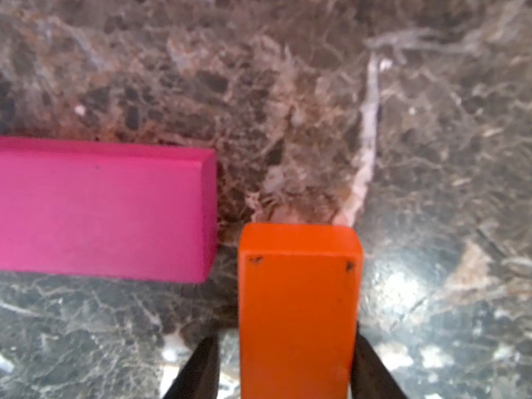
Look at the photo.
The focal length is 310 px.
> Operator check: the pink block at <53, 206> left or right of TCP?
left
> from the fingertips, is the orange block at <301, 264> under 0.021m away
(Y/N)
N
